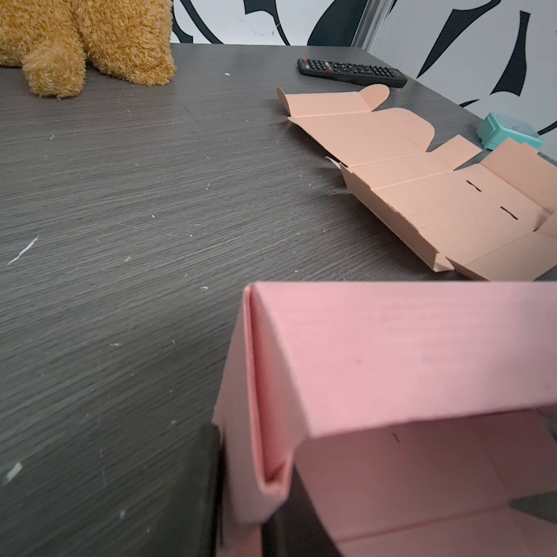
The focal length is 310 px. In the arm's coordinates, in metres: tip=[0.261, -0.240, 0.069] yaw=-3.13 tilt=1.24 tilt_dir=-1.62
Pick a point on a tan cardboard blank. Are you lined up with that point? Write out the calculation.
Tan cardboard blank: pixel (489, 219)
Going straight down, the gripper lands at: (233, 446)
Offset right in the picture ≈ 0.273 m
Offset up in the picture ≈ 0.221 m
Picture right, in the arm's axes = (cos(yaw), sin(yaw)) = (cos(-3.13), sin(-3.13)) = (-1.000, -0.012)
Picture up, in the arm's axes = (-sin(yaw), cos(yaw)) = (0.012, -1.000)
Move = offset right × picture right + offset up × picture up = 0.273 × (-1.000, -0.012) + 0.221 × (0.012, -1.000) = (-0.270, -0.224) m
Target = tip + move = (0.261, -0.240) + (-0.270, -0.224) = (-0.009, -0.464) m
Distance to move = √((-0.270)² + (-0.224)²) = 0.351 m
Lined up (within 0.02 m)? 0.351 ≥ 0.02, so no
